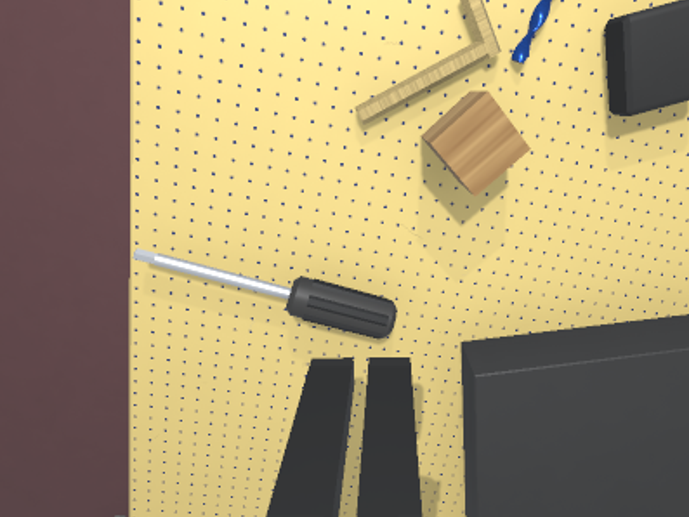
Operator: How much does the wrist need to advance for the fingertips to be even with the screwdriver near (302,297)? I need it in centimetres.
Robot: 7.8 centimetres.
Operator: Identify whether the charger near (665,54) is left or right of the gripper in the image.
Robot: Right.
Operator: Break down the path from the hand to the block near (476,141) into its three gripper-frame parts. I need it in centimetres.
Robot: Right 4.9 centimetres, then up 6.6 centimetres, then forward 7.4 centimetres.
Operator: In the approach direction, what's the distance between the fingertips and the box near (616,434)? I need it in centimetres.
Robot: 7.6 centimetres.
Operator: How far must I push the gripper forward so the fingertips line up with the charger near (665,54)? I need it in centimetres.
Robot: 9.4 centimetres.
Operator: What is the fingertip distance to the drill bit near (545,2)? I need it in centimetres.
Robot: 18.3 centimetres.
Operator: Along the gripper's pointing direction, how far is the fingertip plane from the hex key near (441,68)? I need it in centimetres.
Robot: 9.8 centimetres.
